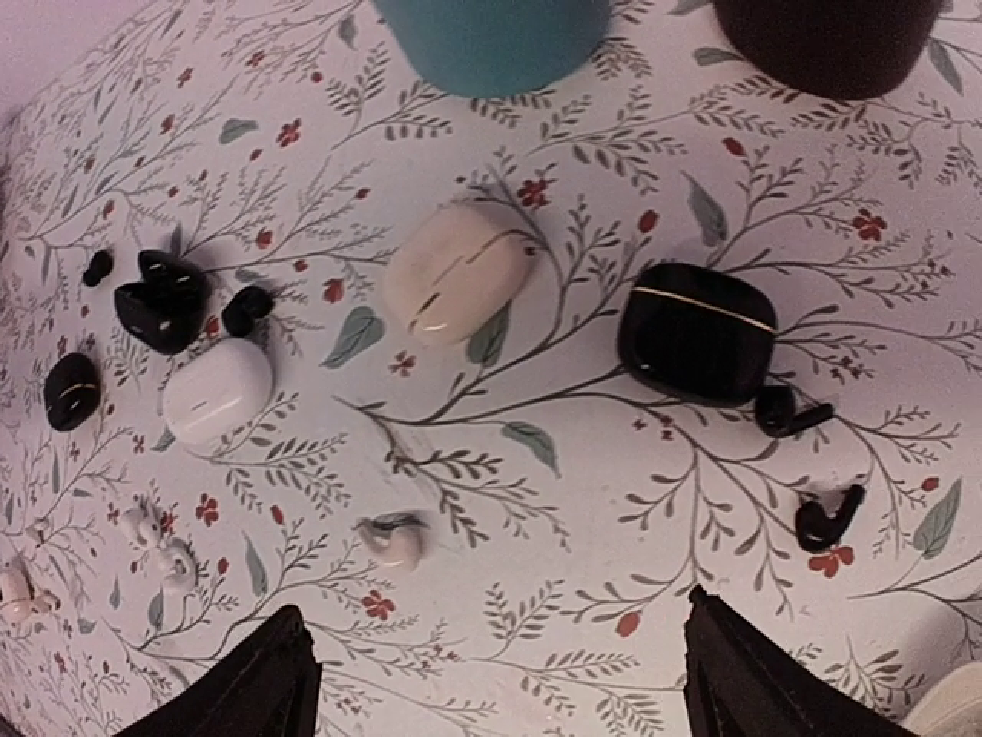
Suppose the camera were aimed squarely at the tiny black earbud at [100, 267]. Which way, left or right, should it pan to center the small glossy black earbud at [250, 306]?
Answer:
right
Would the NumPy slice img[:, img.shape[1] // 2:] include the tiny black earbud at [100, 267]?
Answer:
no
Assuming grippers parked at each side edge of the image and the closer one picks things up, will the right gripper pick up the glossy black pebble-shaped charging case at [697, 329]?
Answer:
yes
